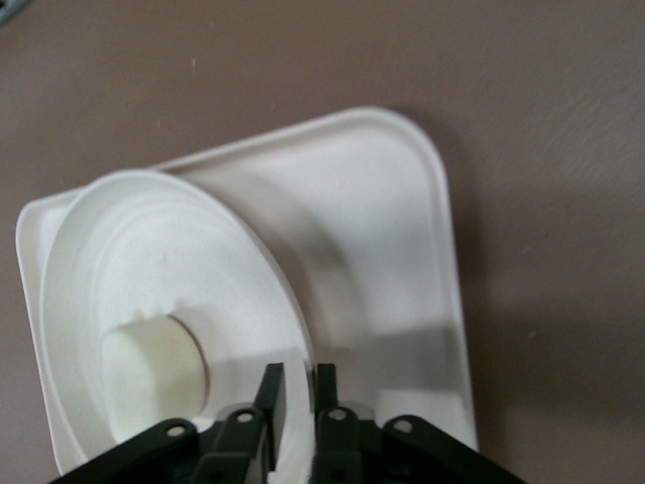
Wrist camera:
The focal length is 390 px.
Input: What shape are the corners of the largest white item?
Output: Its corners are rounded.
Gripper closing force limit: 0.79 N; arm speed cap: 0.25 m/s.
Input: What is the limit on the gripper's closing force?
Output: The gripper's closing force is limited to 0.79 N.
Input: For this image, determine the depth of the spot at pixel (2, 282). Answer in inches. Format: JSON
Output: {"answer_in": 13.1}
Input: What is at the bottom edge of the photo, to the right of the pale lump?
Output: A black robot gripper
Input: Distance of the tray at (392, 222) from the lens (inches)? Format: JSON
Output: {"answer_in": 6.3}
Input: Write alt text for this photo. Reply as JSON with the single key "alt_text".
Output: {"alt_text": "A black gripper over a round white plate holding a pale lump, resting on a white tray on a brown surface."}
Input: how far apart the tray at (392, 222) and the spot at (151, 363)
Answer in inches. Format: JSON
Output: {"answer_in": 5.5}
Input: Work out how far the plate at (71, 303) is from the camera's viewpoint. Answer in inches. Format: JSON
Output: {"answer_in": 9.7}
